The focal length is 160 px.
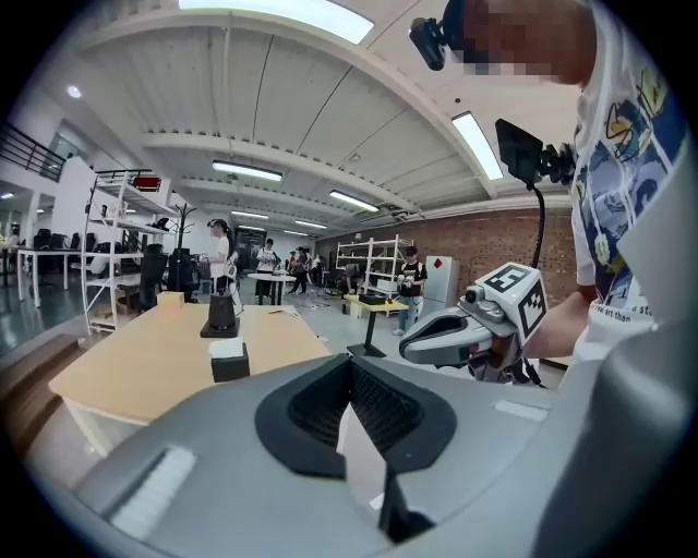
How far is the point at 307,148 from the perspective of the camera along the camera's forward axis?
7.228 feet

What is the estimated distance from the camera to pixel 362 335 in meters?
2.744

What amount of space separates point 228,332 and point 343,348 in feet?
6.042

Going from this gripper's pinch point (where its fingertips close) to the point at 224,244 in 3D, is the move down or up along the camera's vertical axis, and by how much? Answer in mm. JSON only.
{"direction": "up", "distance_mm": 468}

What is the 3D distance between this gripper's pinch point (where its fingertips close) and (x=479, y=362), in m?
0.188

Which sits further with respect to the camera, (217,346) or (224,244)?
(224,244)

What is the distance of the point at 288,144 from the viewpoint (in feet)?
6.839

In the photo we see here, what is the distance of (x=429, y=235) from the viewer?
3.659m

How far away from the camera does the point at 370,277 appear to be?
476.4 centimetres

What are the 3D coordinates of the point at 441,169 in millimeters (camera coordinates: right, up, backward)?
(1552, 1752, -2222)

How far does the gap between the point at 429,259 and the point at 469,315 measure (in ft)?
10.480

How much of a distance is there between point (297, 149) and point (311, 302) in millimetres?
3528

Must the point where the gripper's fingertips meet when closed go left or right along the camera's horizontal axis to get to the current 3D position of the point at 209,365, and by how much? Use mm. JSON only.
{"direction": "left", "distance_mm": 480}

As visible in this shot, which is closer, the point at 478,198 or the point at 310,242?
the point at 478,198

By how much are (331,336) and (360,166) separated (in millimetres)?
2966

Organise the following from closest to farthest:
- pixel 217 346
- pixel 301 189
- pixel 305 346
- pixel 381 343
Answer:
pixel 217 346
pixel 305 346
pixel 381 343
pixel 301 189

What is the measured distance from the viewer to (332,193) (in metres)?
3.068

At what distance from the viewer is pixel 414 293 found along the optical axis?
2.492m

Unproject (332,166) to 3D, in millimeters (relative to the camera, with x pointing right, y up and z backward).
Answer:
(-271, 1993, -2670)

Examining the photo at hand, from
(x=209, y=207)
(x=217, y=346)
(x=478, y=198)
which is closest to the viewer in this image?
(x=217, y=346)

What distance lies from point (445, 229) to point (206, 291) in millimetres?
6100

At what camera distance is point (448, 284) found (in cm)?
272.3

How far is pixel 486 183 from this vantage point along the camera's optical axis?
6.374ft

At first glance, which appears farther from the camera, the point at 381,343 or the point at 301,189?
the point at 301,189

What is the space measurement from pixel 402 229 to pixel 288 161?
327.3 cm

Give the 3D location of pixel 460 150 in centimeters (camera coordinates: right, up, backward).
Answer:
(137.8, 151.3, -147.1)

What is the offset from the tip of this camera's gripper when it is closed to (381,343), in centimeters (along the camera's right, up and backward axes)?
(51.8, -100.5, -228.9)
